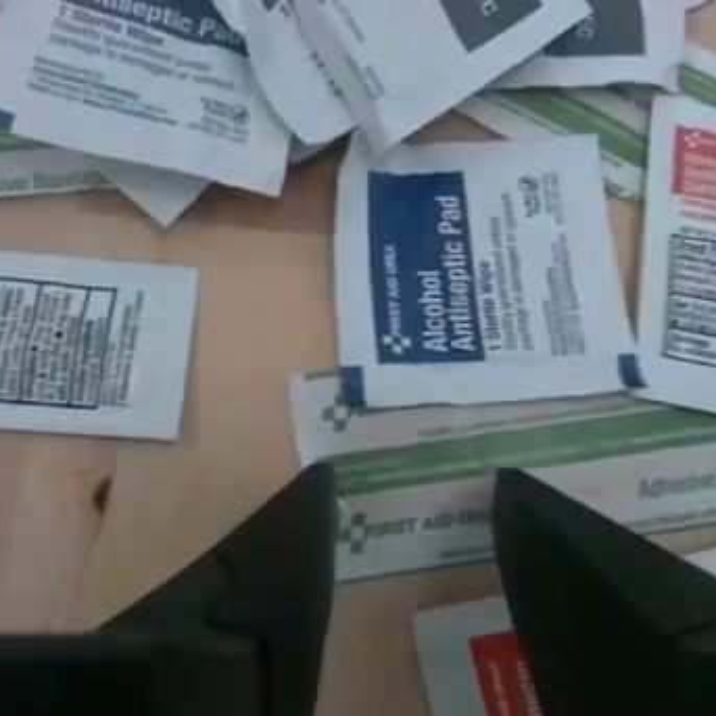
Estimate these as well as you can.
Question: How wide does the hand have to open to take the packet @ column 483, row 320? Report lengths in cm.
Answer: 4.5 cm

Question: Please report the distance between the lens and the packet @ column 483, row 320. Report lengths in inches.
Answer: 4.1 in

